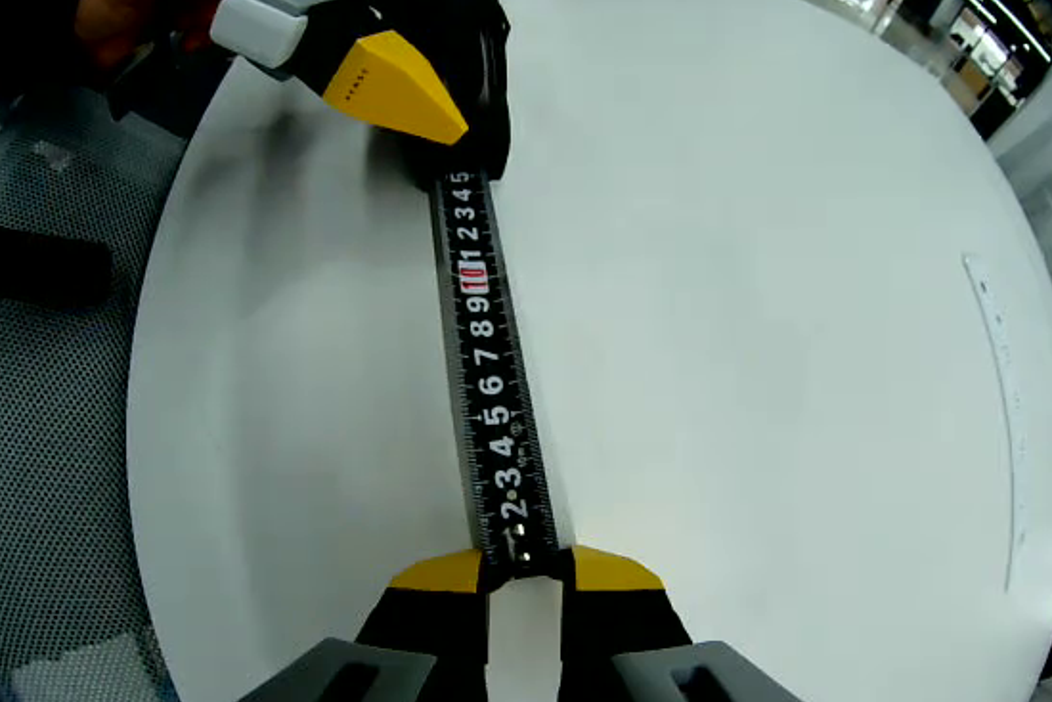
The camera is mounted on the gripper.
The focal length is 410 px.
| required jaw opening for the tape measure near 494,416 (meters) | 0.023 |
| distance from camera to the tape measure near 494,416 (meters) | 0.124 |
